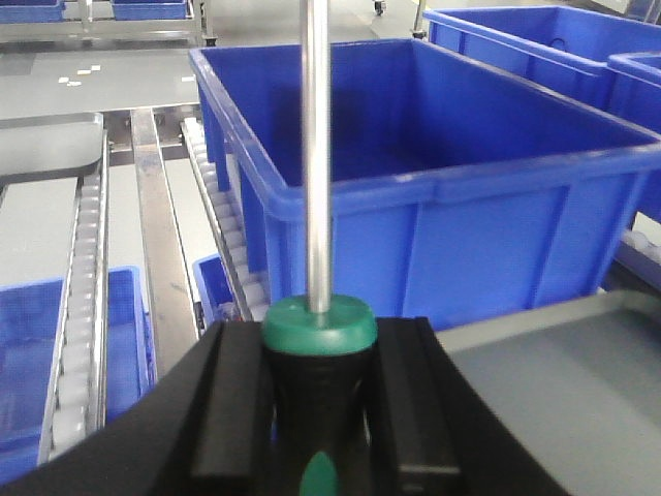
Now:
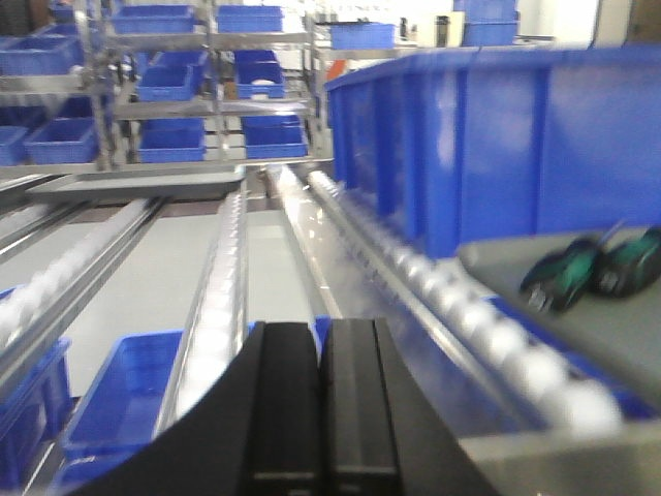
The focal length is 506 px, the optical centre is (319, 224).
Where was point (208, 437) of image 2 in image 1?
on the gripper
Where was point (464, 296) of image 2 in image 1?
hidden
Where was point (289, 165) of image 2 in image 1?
[159, 112]
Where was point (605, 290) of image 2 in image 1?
hidden
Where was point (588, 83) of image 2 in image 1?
[455, 211]
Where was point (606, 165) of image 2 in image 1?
[467, 273]
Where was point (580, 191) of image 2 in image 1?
[442, 297]
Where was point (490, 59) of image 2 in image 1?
[355, 211]
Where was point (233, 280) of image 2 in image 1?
[85, 412]
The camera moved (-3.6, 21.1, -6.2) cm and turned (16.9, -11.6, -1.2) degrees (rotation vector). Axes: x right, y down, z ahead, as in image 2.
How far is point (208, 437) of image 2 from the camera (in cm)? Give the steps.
Match in image 1: it moves with the camera, so can't triangulate
Depth ≈ 7.3 cm
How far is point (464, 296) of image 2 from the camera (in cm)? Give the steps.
Match in image 1: hidden, so can't triangulate
Depth ≈ 35.5 cm
